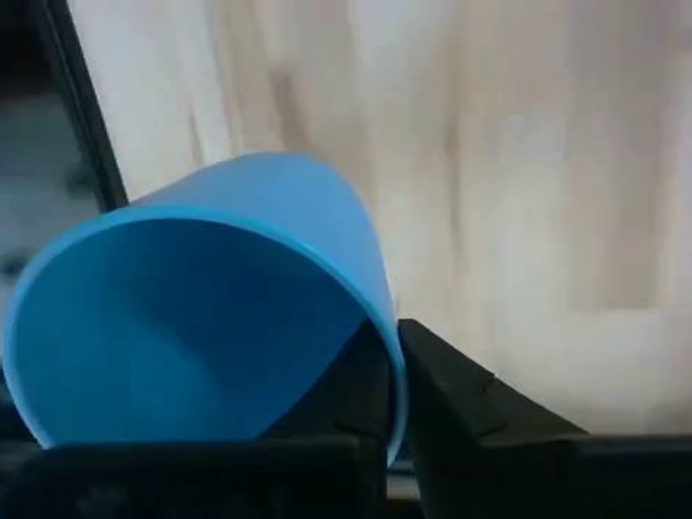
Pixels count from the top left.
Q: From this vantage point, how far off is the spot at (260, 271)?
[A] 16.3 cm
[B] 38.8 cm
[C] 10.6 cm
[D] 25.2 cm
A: A
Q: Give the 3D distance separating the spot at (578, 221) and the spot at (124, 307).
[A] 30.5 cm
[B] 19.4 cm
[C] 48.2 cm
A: B
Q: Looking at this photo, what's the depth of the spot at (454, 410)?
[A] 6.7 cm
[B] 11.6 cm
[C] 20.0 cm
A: A
